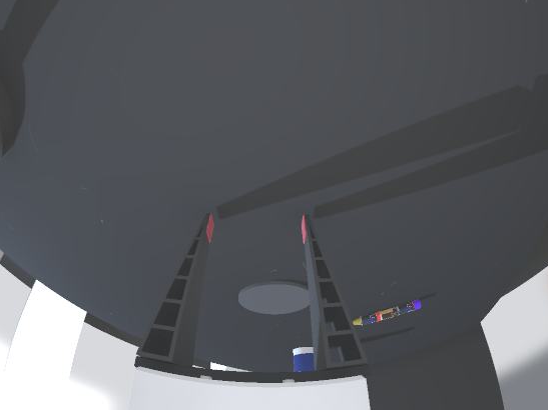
[INFO] range to the bottle at [304, 359]: 44 centimetres
[INFO] the coaster at [275, 297] z distance from camera: 26 centimetres
[INFO] the marker at [388, 313] z distance from camera: 31 centimetres
